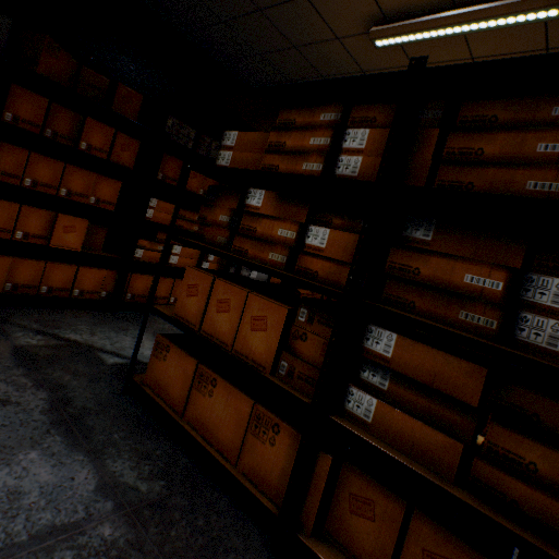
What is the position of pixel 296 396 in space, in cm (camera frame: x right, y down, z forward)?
(7, 43, 133)

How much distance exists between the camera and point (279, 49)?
331cm

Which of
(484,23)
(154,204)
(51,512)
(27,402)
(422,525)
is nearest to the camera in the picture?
(422,525)

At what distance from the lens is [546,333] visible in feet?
3.13

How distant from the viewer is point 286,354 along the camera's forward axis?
4.77 feet

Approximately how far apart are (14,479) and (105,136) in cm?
262

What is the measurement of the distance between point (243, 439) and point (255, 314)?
52 cm

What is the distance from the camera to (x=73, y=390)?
1976 millimetres

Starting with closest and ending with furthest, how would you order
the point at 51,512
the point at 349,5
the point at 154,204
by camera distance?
the point at 51,512, the point at 349,5, the point at 154,204

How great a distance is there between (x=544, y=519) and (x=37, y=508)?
1507 millimetres

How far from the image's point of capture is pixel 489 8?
204cm

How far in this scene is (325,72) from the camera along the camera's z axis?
3475 mm

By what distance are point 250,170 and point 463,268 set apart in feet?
3.39

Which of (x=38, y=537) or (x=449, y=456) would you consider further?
(x=38, y=537)

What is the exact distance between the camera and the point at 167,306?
2087 millimetres

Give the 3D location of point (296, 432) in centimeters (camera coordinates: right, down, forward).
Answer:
(7, 57, 136)

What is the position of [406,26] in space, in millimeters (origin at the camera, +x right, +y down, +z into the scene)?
(938, -1860, 2391)

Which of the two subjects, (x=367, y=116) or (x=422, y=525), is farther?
(x=367, y=116)

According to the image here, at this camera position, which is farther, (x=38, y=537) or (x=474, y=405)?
(x=38, y=537)

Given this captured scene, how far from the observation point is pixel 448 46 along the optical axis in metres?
2.57

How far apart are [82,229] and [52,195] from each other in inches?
13.9

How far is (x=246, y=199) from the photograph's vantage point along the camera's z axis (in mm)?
1723

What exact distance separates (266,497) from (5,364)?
5.41ft
